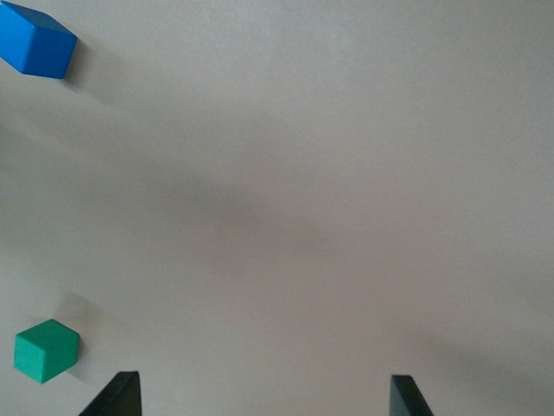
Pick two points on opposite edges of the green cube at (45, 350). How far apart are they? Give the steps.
Actual span ≈ 6.5 cm
Opposite edges: (34, 326), (57, 373)
Span in the image = √((57 − 34)² + (373 − 326)²) = 52 px
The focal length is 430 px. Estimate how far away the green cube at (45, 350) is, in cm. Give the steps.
Distance from the camera = focal length × actual span ÷ span in the image = 430 × 6.5 ÷ 52 = 53.8 cm
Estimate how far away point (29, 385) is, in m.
0.594
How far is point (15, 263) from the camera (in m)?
0.549
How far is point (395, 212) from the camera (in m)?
0.362
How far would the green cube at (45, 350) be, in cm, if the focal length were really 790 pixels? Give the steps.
Distance from the camera = focal length × actual span ÷ span in the image = 790 × 6.5 ÷ 52 = 98.8 cm
